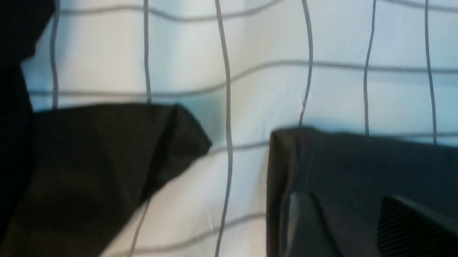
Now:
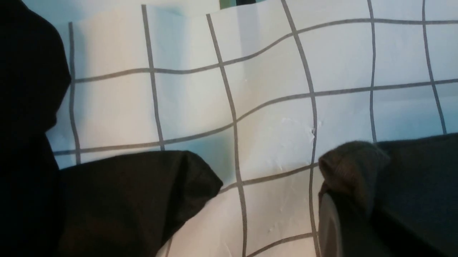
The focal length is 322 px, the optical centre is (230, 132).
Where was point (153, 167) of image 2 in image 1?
[138, 119]
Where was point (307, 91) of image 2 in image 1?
[307, 58]
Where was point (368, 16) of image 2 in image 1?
out of view
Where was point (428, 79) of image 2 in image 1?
[425, 66]
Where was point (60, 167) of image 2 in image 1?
[34, 110]
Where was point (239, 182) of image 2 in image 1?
[229, 146]
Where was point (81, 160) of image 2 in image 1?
[58, 104]
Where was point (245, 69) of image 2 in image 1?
[245, 25]
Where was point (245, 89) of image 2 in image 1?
[243, 50]
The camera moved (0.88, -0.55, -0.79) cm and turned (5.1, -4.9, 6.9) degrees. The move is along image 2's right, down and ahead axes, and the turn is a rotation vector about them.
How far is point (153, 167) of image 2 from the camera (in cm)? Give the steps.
Match in image 1: (138, 119)
Lens distortion: small
With the camera's turn undone = (138, 119) rotated by (-5.1, 4.9, -6.9) degrees = (168, 157)
Parallax in x = 168 - 153 = 15 px
Pixels from centre = 168 - 230 = -62 px
Depth = (focal length × move right - pixels from centre × move ahead) / parallax = (322 × 0.88 - (-62) × (-0.79)) / 15 = (283.36 - 48.98) / 15 = 234.38 / 15 = 15.6 cm
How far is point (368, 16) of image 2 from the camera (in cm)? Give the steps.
Match in image 1: out of view, so can't triangulate
Depth by eye ≈ 17.6 cm
